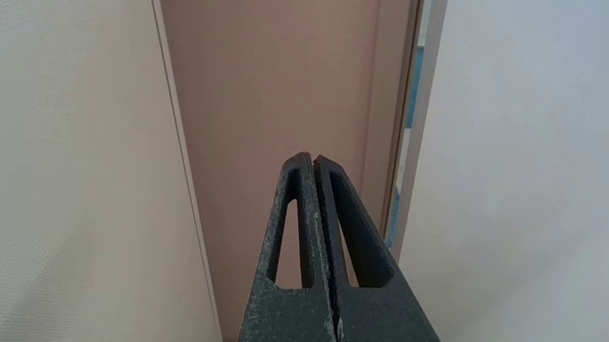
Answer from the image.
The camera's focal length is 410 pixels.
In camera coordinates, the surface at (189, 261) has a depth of 0.544 meters.
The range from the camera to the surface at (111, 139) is 0.301 meters.
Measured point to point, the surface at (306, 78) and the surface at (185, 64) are 0.160 meters apart.
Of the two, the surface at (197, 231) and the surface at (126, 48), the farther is the surface at (197, 231).
